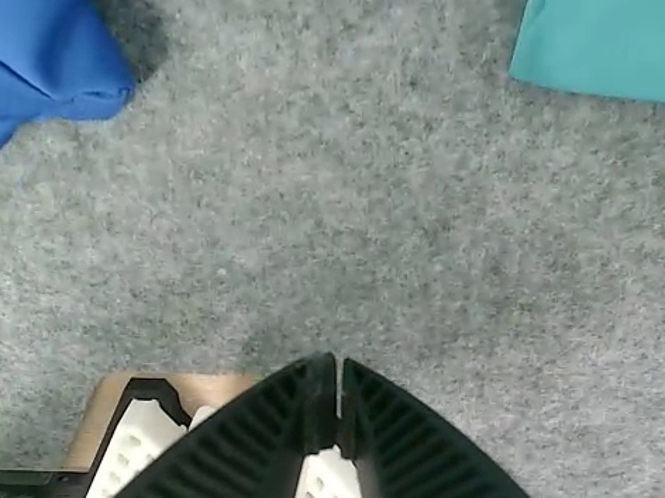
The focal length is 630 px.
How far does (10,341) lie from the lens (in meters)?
0.239

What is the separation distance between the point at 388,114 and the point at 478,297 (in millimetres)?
67

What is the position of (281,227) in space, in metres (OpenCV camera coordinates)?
(-0.016, -0.007, 0.203)

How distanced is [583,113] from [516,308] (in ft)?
0.218

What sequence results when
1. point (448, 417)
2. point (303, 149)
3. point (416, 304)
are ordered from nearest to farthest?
point (303, 149)
point (416, 304)
point (448, 417)

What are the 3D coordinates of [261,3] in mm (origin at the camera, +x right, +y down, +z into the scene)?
(-19, -65, 173)

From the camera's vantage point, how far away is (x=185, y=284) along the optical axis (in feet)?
0.715

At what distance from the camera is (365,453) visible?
10.8cm

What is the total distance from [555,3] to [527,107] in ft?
0.091

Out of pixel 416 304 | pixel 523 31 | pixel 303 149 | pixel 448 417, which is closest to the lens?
pixel 523 31

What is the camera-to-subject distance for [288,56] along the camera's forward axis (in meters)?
0.178

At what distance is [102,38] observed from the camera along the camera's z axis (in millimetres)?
165

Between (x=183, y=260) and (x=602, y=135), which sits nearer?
(x=602, y=135)

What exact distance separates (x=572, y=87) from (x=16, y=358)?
0.212 m

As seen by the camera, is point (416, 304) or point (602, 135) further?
point (416, 304)

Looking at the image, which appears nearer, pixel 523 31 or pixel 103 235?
pixel 523 31

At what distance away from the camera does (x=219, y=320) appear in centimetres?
22.3

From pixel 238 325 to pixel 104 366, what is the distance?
0.182 feet

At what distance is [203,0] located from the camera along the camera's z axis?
17.4 cm

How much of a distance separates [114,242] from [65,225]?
1.6 cm

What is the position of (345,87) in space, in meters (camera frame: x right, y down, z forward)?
(0.004, -0.045, 0.180)

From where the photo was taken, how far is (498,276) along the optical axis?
0.201m

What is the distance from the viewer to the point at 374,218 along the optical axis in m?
0.197
